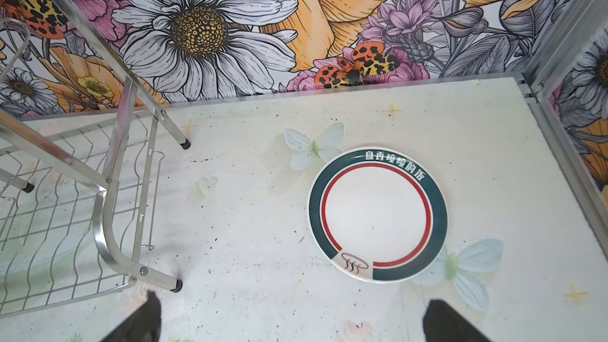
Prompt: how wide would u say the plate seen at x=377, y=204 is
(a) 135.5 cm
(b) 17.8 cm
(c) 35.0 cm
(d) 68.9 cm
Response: (b)

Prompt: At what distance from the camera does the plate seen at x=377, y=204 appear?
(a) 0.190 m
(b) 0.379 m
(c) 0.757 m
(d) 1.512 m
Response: (b)

